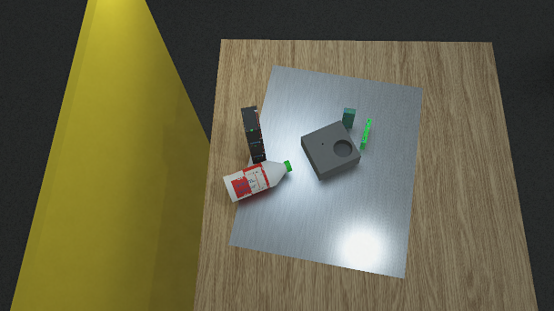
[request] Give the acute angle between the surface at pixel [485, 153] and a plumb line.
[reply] 90 degrees.
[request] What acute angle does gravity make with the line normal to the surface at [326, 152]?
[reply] 0 degrees.
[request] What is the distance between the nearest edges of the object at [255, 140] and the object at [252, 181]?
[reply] 1.2 cm.
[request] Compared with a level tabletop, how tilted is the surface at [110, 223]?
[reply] 90 degrees.
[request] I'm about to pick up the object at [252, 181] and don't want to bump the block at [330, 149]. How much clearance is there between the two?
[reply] 5.5 cm.
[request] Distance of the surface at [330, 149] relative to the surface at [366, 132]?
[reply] 10.8 cm.
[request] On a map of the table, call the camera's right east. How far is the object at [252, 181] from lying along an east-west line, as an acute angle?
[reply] 22 degrees.
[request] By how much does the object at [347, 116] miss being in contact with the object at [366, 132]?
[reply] 3.4 cm.
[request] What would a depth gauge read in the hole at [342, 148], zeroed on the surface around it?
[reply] 2.4 cm.
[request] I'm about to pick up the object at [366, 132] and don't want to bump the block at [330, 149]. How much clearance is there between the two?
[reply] 2.1 cm.
